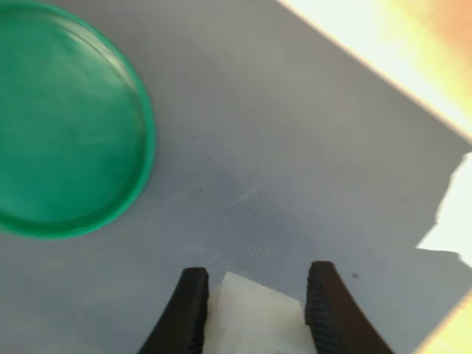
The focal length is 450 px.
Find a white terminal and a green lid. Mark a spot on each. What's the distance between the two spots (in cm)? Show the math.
White terminal: pixel (254, 319), depth ≈ 10.5 cm
Green lid: pixel (63, 119), depth ≈ 16.7 cm
Gap in the image plane ≈ 8.8 cm
Depth gap = 16.7 - 10.5 = 6.2 cm
Distance = √(gap in the image plane² + depth gap²) = √(8.8² + 6.2²) = 10.8 cm
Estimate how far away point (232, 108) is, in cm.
17.1
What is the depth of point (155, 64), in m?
0.165
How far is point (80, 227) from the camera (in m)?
0.176
